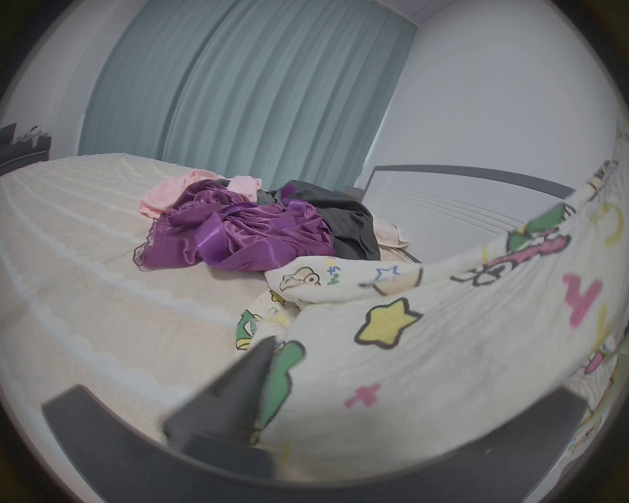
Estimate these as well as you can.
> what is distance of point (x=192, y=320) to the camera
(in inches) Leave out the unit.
4.7
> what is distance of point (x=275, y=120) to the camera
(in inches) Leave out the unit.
45.2
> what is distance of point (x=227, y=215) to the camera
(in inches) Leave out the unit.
9.1
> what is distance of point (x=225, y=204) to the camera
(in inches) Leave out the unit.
9.2
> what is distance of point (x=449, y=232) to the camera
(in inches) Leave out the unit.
20.4
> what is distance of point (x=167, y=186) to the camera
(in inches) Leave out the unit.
10.1
